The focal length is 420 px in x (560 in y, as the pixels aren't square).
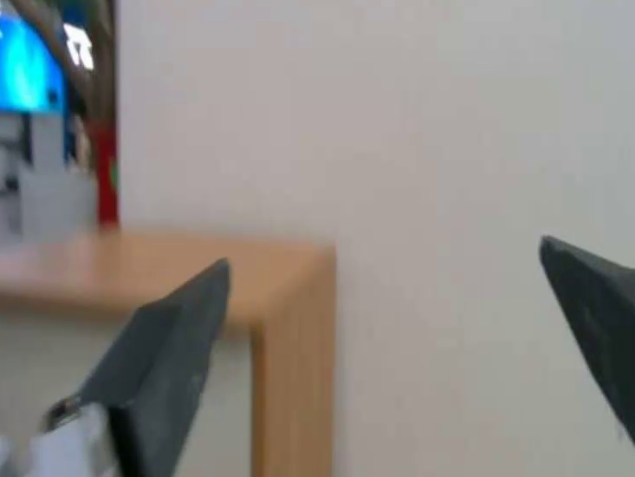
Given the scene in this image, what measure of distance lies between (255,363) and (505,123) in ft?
1.65

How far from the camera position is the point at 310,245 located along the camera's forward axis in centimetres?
72.2

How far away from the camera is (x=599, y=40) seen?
0.62m

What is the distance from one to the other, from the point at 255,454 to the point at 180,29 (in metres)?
0.57

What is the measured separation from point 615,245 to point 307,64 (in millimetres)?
562

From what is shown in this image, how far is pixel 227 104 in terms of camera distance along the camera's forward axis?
0.76 meters

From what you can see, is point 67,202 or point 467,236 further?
point 67,202

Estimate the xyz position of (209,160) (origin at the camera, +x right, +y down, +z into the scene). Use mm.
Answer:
(-192, -106, 777)

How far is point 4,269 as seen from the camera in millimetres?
502

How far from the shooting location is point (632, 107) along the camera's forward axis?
627mm

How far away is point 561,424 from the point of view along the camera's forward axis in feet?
2.36

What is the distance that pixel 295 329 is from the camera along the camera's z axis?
522 millimetres

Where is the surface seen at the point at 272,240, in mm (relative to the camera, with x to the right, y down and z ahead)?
(-75, 2, 732)

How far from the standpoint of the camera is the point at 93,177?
110.5 cm

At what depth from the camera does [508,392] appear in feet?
2.40

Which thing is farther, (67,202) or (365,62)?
(67,202)

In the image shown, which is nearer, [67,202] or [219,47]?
[219,47]

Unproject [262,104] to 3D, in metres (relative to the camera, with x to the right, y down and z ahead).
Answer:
(-0.095, -0.175, 0.744)

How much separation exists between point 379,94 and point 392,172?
101 mm

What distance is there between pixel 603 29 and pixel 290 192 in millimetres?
545

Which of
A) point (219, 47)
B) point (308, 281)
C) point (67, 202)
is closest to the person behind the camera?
point (308, 281)

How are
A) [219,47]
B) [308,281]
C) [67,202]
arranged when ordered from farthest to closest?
1. [67,202]
2. [219,47]
3. [308,281]

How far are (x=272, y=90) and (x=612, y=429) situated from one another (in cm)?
73.9
